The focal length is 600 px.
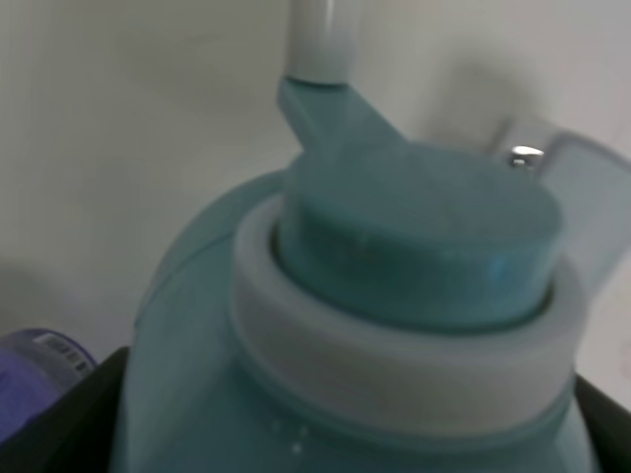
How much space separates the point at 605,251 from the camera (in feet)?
0.836

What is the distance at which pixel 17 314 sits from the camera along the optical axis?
0.276 m

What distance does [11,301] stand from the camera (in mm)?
275

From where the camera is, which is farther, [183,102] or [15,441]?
[183,102]

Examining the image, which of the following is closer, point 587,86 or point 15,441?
point 15,441

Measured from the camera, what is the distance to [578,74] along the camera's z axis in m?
0.250

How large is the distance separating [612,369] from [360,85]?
162 mm

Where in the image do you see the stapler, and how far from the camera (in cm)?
[552,159], 25.2 cm

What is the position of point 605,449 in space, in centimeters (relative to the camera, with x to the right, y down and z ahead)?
(3.9, 2.9, 8.3)

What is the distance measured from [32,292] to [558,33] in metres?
0.254

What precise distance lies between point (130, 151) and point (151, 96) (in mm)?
26

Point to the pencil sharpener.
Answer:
(394, 326)

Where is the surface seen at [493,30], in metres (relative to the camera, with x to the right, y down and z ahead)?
(0.073, -0.086, 0.250)

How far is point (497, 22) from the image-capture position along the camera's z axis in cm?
25.0

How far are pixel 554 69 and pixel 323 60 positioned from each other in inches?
3.75

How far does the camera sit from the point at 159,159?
0.867 ft

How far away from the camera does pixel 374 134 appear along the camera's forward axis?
25.9cm

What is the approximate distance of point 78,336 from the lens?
0.274 metres
